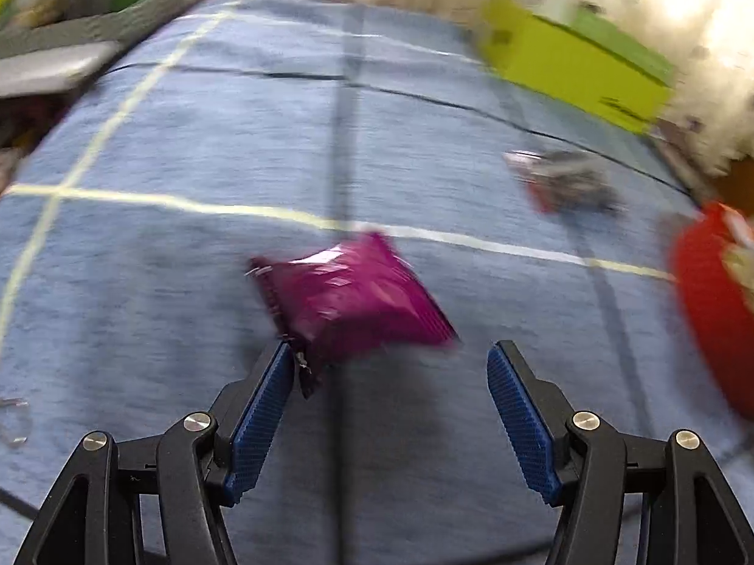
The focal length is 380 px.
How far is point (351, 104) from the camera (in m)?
0.26
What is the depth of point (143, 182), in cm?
16.7
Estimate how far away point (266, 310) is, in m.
0.14
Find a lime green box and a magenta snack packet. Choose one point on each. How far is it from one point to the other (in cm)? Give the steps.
Lime green box: pixel (567, 53), depth ≈ 37.2 cm
Magenta snack packet: pixel (354, 297), depth ≈ 12.6 cm
Difference across the image ≈ 34.6 cm
Depth difference = 37.2 - 12.6 = 24.6 cm
Distance = sqrt(difference across the image^2 + depth difference^2) = sqrt(34.6^2 + 24.6^2) = 42.5 cm
